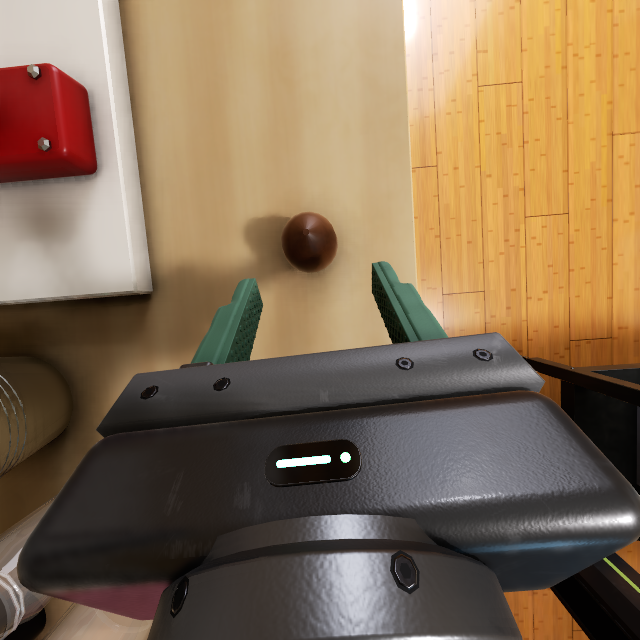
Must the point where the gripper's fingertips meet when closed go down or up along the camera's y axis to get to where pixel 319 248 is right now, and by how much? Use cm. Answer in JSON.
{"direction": "up", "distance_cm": 3.1}

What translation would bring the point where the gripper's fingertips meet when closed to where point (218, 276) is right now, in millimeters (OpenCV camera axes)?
(-96, -21, 95)

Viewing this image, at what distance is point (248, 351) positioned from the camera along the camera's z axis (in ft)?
0.420

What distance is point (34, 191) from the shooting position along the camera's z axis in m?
0.232

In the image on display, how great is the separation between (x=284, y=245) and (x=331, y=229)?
0.126ft

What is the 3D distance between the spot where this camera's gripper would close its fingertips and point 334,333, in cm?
10.4

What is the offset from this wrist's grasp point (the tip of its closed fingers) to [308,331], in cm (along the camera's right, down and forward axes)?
(-0.8, 3.3, 9.7)

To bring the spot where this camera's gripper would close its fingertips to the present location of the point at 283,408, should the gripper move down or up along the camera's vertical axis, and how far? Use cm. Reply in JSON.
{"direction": "down", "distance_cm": 4.3}

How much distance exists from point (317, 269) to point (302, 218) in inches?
1.79

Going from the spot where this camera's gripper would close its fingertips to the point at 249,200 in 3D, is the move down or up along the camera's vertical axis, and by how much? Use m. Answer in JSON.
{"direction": "up", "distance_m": 0.092}

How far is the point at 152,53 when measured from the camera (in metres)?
0.245

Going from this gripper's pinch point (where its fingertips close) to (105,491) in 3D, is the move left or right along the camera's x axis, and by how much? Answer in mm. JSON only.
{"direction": "left", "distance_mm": 40}

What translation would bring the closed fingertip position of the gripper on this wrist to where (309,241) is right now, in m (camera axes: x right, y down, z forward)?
(-0.004, -0.034, 0.026)

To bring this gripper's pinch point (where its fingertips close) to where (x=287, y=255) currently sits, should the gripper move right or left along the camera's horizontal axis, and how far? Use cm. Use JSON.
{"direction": "left", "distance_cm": 2.3}

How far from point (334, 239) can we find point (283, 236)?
4.0 cm

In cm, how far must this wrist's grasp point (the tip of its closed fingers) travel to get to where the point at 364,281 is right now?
10.3

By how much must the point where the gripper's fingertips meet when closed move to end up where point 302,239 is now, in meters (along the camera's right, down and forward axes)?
(-0.009, -0.036, 0.025)

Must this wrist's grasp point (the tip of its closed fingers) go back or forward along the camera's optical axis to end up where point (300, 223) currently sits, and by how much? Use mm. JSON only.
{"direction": "forward", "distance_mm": 26}

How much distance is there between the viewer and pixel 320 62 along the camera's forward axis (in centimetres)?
24.1

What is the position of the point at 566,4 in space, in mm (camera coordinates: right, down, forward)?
(855, -1094, 916)
